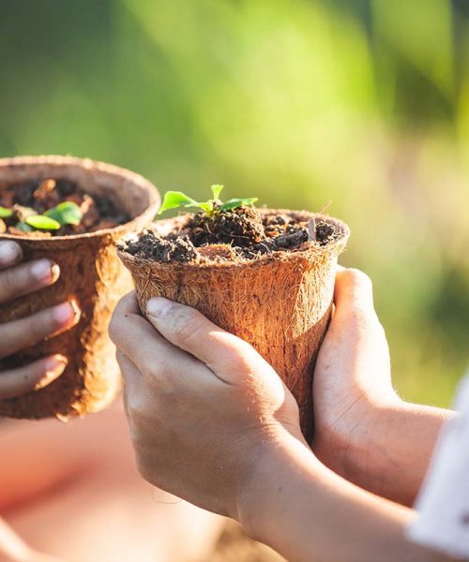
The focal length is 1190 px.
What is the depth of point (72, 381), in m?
0.580
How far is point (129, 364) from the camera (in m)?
0.473
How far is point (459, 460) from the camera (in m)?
0.354
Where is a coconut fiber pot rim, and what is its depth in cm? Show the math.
Location: (256, 262)
Edges: (119, 255), (348, 238)
Apparent size = √((348 - 119)² + (255 - 238)²) = 230 px
True size ≈ 9.0 cm
Distance from the camera = focal length · true size / apparent size = 1190 · 9.0 / 230 = 46.6 cm
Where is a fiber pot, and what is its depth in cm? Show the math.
Location: (257, 301)
Edges: (118, 250), (326, 327)
Apparent size = √((326 - 118)² + (327 - 250)²) = 222 px
True size ≈ 8.7 cm
Distance from the camera = focal length · true size / apparent size = 1190 · 8.7 / 222 = 46.6 cm
